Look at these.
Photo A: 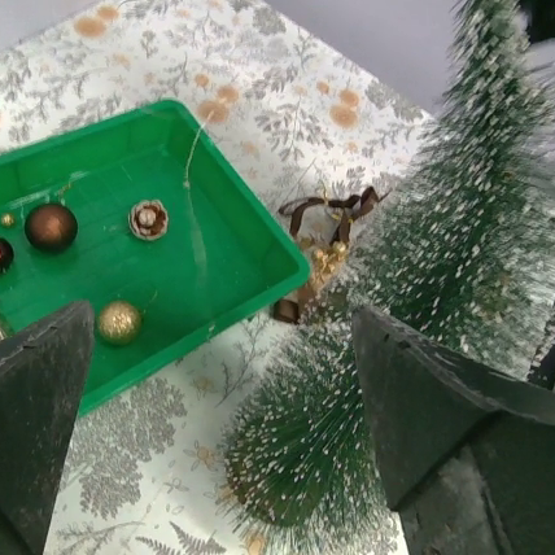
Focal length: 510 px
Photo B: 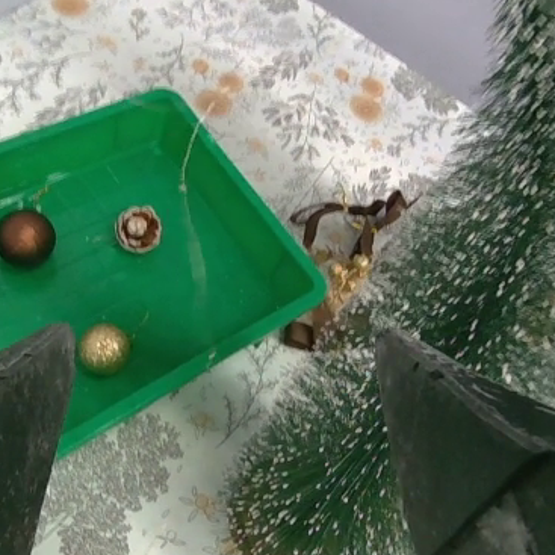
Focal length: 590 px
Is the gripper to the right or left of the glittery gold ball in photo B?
right
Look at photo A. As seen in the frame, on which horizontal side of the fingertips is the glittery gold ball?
left
